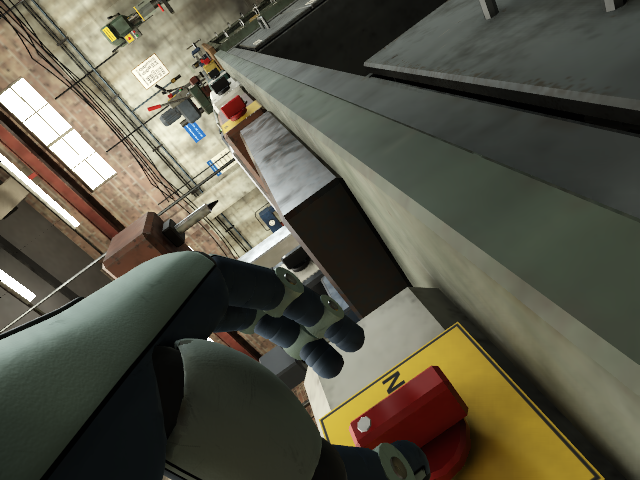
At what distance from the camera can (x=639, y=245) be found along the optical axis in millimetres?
107

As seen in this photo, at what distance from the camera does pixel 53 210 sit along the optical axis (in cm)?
555.2

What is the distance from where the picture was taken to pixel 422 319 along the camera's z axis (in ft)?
0.724

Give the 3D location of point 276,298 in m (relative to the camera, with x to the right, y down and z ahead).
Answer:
(-0.015, 0.020, 0.142)

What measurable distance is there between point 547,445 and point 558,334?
6.6 centimetres

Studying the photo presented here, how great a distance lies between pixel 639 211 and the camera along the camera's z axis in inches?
5.50

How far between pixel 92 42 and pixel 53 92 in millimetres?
906

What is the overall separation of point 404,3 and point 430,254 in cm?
141.4

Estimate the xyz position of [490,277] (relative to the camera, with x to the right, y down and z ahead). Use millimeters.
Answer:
(53, 12, 131)

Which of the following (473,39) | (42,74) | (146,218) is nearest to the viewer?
(473,39)

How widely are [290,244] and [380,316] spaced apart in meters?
0.734

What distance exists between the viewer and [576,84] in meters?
0.216

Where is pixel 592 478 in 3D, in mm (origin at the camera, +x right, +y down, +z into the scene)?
(88, 77, 135)

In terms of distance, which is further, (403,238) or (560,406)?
(403,238)

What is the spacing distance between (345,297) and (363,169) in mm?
178

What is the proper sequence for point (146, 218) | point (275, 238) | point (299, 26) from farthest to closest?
point (299, 26)
point (275, 238)
point (146, 218)

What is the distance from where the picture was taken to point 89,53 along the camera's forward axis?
583.8 cm

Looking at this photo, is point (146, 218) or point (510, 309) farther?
point (146, 218)

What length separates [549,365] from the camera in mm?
136

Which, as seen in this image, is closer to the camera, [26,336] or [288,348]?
[26,336]

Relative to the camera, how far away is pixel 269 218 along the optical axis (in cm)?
702.4

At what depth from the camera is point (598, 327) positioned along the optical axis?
0.098 meters

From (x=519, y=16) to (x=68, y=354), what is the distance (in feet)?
1.228
